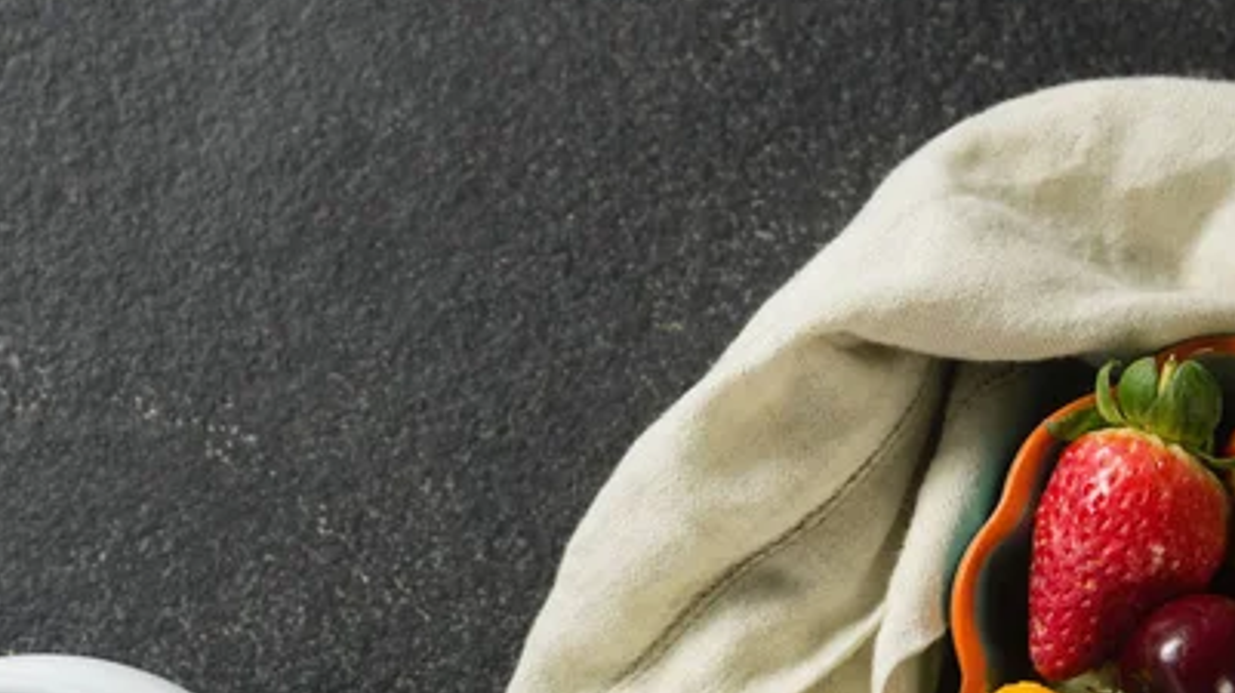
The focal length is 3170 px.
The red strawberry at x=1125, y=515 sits forty-seven centimetres from the camera.
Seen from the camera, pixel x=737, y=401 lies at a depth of fifty-four centimetres.
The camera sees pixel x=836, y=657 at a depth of fifty-three centimetres.
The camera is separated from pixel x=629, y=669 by fifty-five centimetres.
